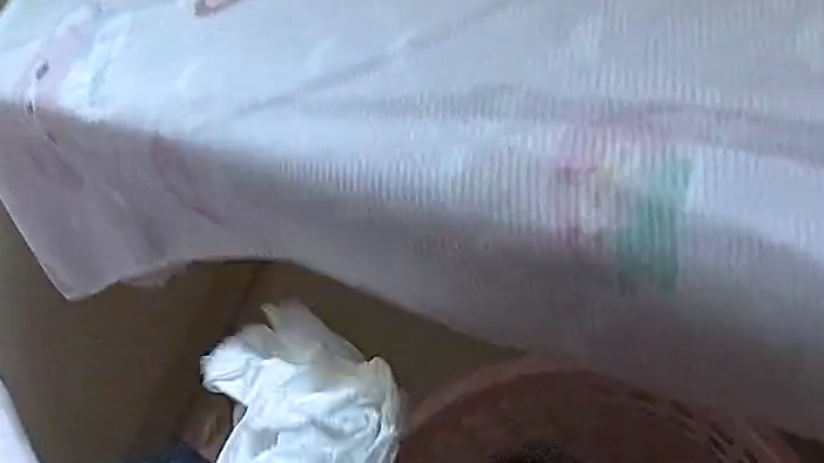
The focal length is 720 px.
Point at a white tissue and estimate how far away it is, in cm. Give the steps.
Location: (308, 454)
Edges: (229, 438), (401, 416)
Apparent size = √((401 − 229)² + (438 − 416)²) = 173 px
Physical size ≈ 3.9 cm
Depth = focal length × physical size / apparent size = 720 × 3.9 / 173 = 16.2 cm
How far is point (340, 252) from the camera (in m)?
0.15
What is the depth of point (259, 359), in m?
0.17
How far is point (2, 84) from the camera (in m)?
0.23
